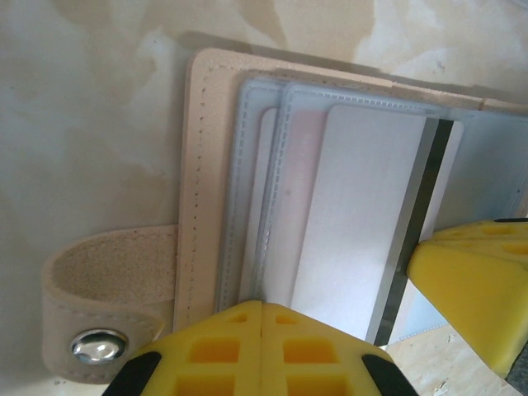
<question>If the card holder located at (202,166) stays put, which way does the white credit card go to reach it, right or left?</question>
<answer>left</answer>
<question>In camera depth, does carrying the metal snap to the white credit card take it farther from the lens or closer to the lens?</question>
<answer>farther</answer>
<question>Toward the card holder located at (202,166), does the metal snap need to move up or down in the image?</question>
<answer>up</answer>
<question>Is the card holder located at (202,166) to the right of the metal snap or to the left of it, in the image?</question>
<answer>right</answer>
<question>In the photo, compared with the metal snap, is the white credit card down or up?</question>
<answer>up</answer>
